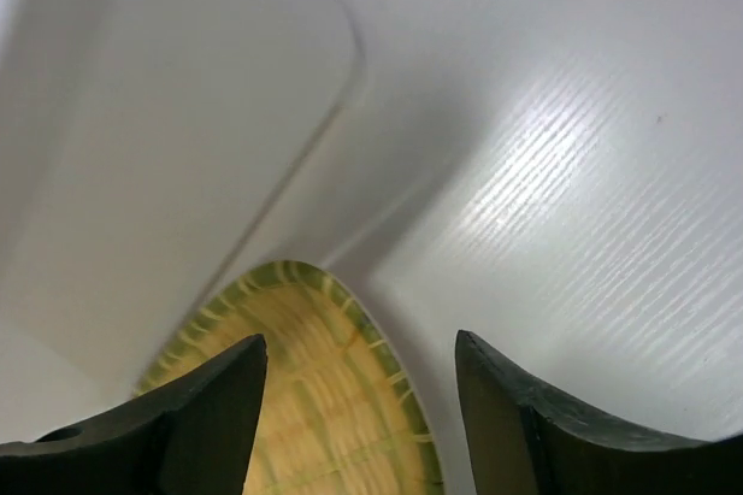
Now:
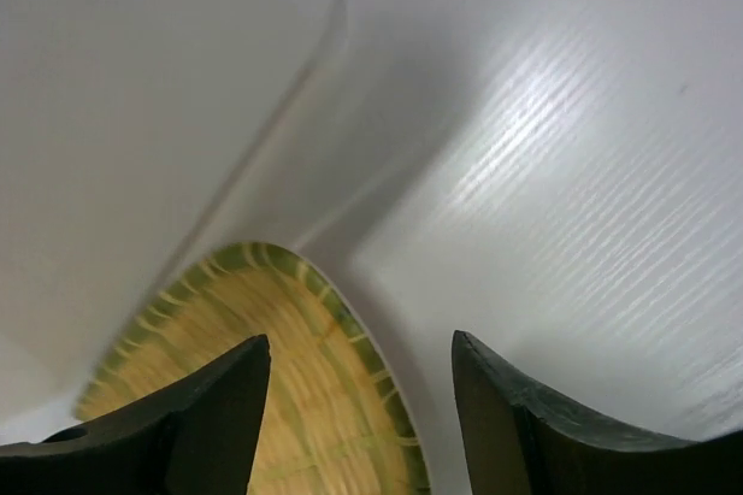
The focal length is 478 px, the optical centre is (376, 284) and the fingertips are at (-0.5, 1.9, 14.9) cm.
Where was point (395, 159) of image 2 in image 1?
[410, 187]
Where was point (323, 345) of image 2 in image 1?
[345, 354]
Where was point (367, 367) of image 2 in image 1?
[385, 372]
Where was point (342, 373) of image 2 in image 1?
[363, 381]
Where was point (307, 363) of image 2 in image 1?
[331, 372]
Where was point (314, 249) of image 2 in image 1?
[340, 267]
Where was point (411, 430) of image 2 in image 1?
[425, 427]
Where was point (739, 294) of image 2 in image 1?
[723, 297]
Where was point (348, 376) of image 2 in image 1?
[368, 383]
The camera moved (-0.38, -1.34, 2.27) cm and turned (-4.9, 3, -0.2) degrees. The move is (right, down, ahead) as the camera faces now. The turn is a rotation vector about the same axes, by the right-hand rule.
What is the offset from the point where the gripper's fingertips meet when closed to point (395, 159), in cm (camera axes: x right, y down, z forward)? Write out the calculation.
In image 1: (410, 187)
Lens distortion: small
Corrected for the turn = (410, 187) rotated by (4.9, -3, 0.2) degrees = (386, 144)
Shift in y = 144 - 159 = -15 px
Pixels from centre = 144 - 284 = -140 px
Depth = (focal length × move down - pixels from centre × move ahead) / shift = (478 × (-1.34) - (-140) × 2.27) / (-15) = (-640.52 - (-317.8)) / (-15) = -322.72 / (-15) = 21.5 cm
Right of the camera = (x - centre x) × depth / focal length = (395 - 376) × 21.5 / 478 = 0.9 cm
Down from the camera = (y - centre y) × depth / focal length = (159 - 284) × 21.5 / 478 = -5.6 cm
From the fingertips = (right, down, depth) - fingertips = (0.9, -5.6, 21.5) - (-0.5, 1.9, 14.9) = (1.4, -7.5, 6.6) cm
Between the fingers? no
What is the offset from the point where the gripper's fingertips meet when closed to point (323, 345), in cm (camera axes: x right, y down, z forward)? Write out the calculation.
In image 1: (345, 354)
Lens distortion: small
Corrected for the turn = (345, 354) rotated by (4.9, -3, 0.2) degrees = (320, 313)
Shift in y = 313 - 345 = -32 px
Pixels from centre = 313 - 284 = 29 px
Depth = (focal length × move down - pixels from centre × move ahead) / shift = (478 × (-1.34) - 29 × 2.27) / (-32) = (-640.52 - 65.83) / (-32) = -706.35 / (-32) = 22.1 cm
Right of the camera = (x - centre x) × depth / focal length = (323 - 376) × 22.1 / 478 = -2.5 cm
Down from the camera = (y - centre y) × depth / focal length = (345 - 284) × 22.1 / 478 = 2.8 cm
From the fingertips = (right, down, depth) - fingertips = (-2.5, 2.8, 22.1) - (-0.5, 1.9, 14.9) = (-2.0, 0.9, 7.2) cm
Between the fingers? no
